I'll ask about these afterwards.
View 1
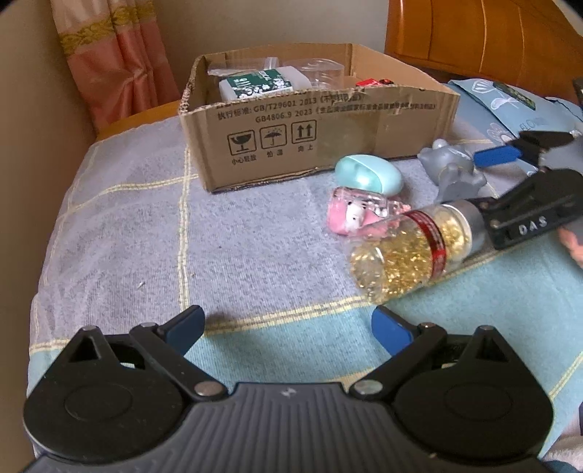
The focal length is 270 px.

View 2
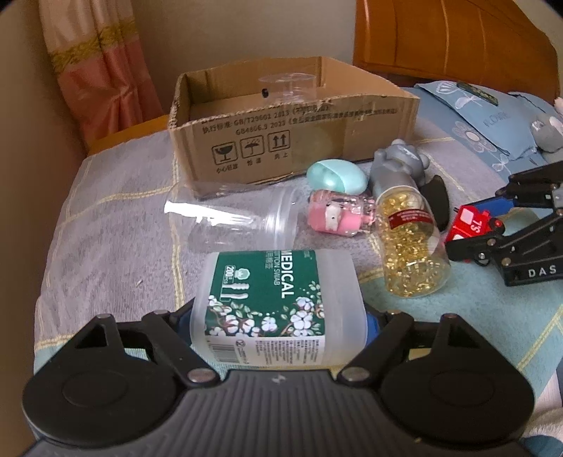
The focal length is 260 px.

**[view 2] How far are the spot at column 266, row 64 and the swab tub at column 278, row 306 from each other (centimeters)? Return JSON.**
{"estimate_cm": 38.8}

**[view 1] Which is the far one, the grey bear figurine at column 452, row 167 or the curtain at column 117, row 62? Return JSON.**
{"estimate": "curtain"}

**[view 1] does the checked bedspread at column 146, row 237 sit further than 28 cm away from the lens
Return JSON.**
{"estimate": false}

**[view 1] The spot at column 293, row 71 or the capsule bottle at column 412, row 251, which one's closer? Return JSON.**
{"estimate": "capsule bottle at column 412, row 251"}

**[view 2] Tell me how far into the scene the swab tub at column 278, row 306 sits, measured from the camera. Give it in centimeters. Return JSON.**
{"estimate_cm": 8.9}

